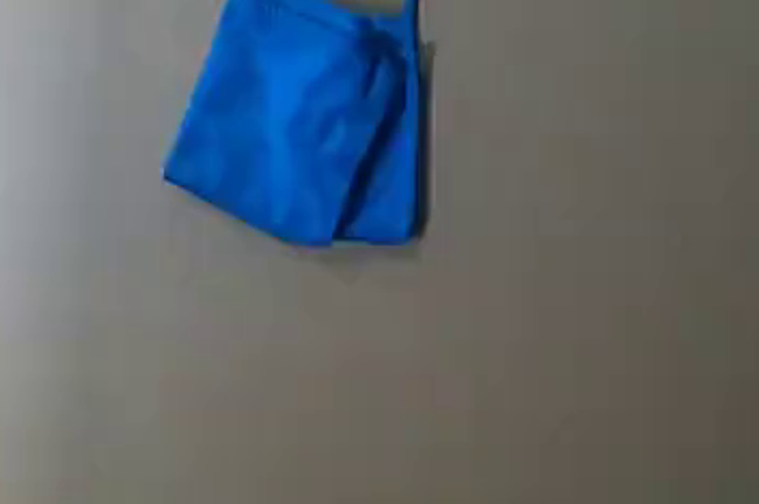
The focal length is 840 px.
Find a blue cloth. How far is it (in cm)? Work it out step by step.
Location: (307, 119)
Edge pixels: (192, 91), (428, 91)
Span in pixels = 428 - 192 = 236 px
Real span ≈ 14.9 cm
Distance from the camera = focal length × real span / span in pixels = 840 × 14.9 / 236 = 53.0 cm
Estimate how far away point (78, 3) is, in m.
0.529
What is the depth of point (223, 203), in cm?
54.6
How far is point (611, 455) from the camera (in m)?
0.591
